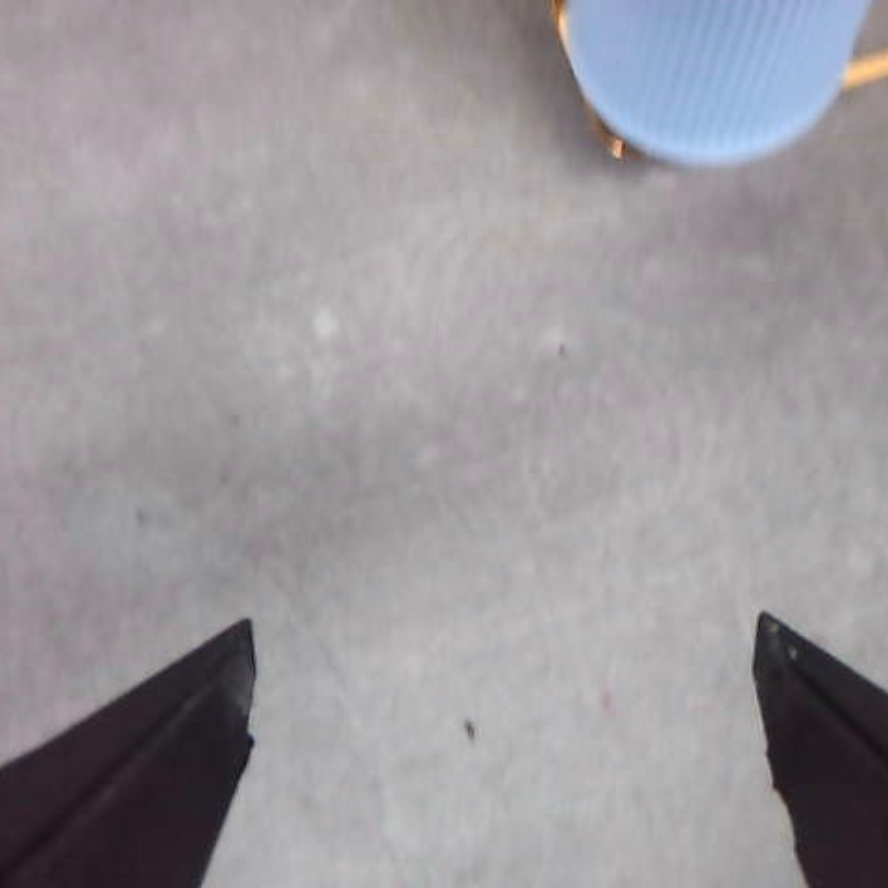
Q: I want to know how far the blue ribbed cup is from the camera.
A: 0.218m.
